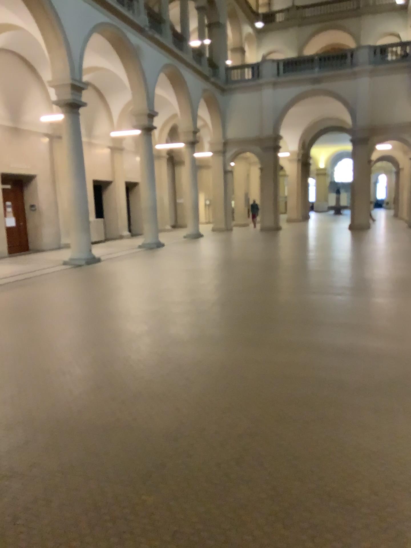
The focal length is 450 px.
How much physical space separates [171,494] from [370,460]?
1.18m

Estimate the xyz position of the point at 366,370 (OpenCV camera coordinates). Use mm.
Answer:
(1426, 904, 3992)

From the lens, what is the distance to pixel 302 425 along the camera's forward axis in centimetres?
307

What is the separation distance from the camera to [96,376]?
4.04 metres

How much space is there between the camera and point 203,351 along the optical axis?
4617mm

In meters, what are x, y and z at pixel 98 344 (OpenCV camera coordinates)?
(-1.14, 0.82, 4.86)

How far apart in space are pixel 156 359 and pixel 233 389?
100 centimetres

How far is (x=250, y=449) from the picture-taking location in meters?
2.80

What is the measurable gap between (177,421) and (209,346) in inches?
62.6

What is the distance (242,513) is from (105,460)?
3.06 ft

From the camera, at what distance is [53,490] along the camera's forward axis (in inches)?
97.0

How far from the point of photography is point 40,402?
11.7 ft

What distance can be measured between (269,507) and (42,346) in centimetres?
329

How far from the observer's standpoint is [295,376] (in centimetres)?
393

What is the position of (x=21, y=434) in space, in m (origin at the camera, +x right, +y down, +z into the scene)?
(-1.25, 1.14, 3.08)

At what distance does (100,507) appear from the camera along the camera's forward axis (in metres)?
2.32

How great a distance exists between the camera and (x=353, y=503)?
229 centimetres
